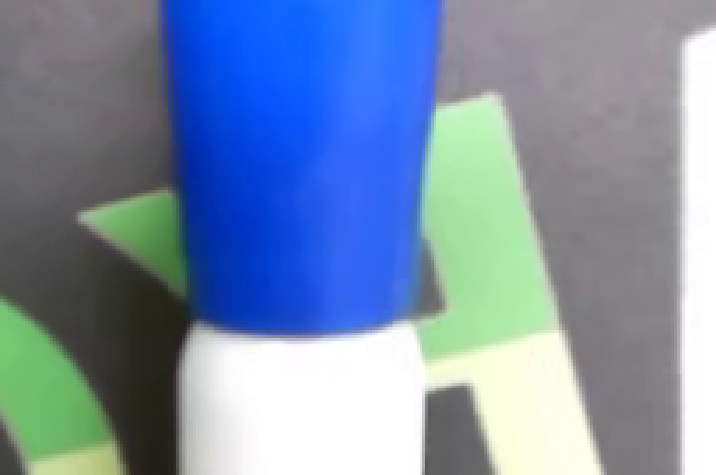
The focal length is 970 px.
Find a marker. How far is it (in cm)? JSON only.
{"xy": [300, 32], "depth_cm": 5.2}
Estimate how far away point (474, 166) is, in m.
0.072
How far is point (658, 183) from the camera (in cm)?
7.1
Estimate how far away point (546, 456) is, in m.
0.077
